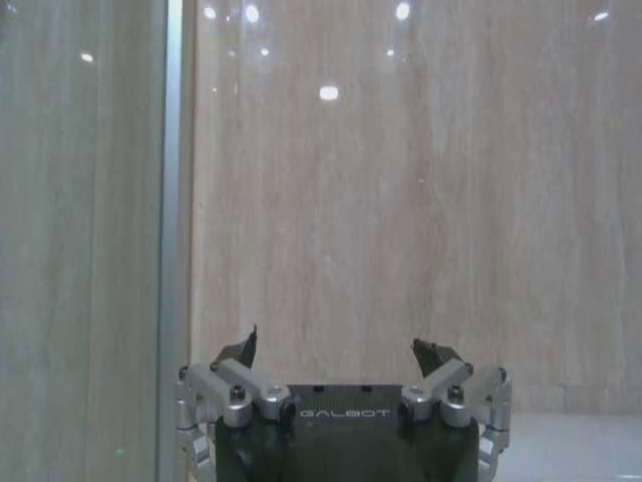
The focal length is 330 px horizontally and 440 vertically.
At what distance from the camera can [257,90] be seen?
0.592 metres

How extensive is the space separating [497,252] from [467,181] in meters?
0.099

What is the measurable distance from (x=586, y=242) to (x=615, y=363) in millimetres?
144

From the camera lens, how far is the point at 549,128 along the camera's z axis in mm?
542

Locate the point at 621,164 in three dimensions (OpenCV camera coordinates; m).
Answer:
(0.488, -0.106, 0.529)

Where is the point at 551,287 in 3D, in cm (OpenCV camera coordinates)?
(36.4, 4.5, 51.7)

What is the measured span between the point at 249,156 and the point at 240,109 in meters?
0.068

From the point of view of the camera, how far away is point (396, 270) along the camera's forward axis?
1.764ft

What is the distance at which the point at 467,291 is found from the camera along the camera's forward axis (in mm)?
525

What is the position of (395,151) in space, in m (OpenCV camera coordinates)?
(0.123, -0.126, 0.556)

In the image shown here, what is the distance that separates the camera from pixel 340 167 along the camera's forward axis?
1.841ft

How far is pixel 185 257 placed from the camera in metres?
0.552

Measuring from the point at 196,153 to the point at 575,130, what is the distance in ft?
2.123

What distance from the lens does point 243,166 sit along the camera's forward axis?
578 mm

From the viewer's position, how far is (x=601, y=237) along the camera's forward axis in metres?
0.519

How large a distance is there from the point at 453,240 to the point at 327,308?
0.737ft

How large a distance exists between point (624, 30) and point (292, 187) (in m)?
0.600

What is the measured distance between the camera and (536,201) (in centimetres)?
53.1
